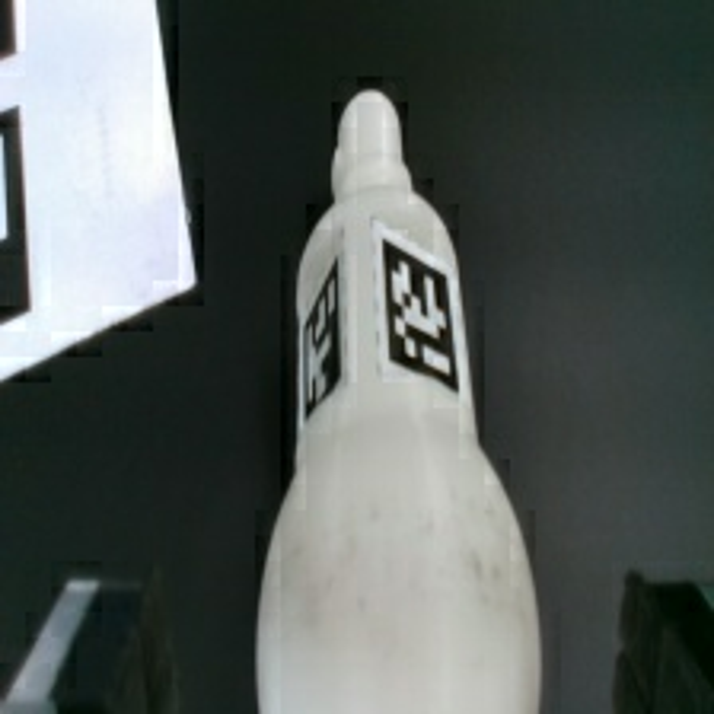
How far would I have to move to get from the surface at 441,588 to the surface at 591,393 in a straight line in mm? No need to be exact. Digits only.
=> 98
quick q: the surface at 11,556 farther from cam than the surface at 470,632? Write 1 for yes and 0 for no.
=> 1
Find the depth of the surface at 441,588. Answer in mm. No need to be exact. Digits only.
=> 87
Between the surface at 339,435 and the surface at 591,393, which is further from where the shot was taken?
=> surface at 591,393
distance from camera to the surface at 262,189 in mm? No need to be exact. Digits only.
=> 175
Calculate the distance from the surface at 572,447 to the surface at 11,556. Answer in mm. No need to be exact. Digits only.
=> 166
